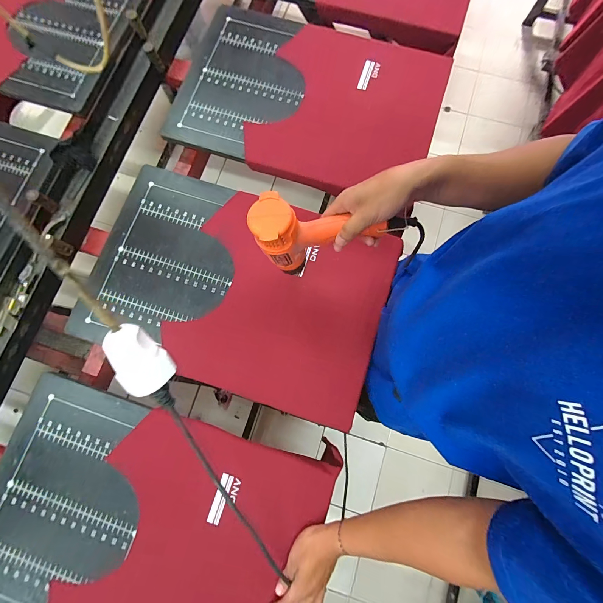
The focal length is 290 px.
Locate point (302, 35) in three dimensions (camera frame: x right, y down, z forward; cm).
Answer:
(0.1, -65.4, 71.0)

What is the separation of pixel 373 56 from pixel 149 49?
20.59 inches

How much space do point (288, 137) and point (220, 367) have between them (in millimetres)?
553

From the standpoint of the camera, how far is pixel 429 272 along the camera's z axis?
0.412 metres

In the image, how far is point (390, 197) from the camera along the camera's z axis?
1.133 ft

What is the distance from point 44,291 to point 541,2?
277.7 centimetres

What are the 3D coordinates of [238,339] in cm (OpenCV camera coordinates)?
(-12.7, 7.7, 58.0)

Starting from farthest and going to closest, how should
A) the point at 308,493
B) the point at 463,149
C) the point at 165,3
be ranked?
the point at 463,149 → the point at 165,3 → the point at 308,493

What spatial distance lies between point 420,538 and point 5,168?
1.078m

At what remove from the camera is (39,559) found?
0.510 meters

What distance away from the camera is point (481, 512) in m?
0.346

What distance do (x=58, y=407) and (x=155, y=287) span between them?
11.44 inches

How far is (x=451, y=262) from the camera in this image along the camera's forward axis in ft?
1.181

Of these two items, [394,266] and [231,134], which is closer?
[394,266]

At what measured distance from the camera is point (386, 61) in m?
0.696

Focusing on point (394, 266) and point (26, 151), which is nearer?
point (394, 266)

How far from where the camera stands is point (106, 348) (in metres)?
0.254

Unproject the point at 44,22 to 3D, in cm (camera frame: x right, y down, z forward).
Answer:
(-68.3, -74.0, 76.7)

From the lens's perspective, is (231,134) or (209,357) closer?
(209,357)

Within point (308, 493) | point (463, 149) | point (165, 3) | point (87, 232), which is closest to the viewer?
point (308, 493)

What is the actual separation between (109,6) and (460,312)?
3.798 ft

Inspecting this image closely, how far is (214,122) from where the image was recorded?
68.3cm

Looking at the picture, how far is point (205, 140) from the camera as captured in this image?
0.675m
